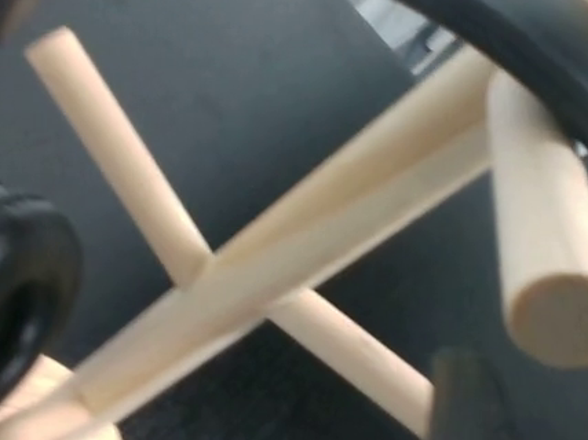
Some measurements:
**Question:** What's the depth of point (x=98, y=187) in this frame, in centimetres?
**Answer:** Roughly 46.2 cm

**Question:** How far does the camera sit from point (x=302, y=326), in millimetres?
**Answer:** Roughly 199 mm

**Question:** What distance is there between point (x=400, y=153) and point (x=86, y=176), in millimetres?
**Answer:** Roughly 330 mm

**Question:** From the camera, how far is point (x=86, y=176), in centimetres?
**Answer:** Roughly 46.2 cm

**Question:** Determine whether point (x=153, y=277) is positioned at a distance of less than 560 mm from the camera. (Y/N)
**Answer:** Y

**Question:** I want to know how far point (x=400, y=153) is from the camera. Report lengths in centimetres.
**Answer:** Roughly 16.0 cm

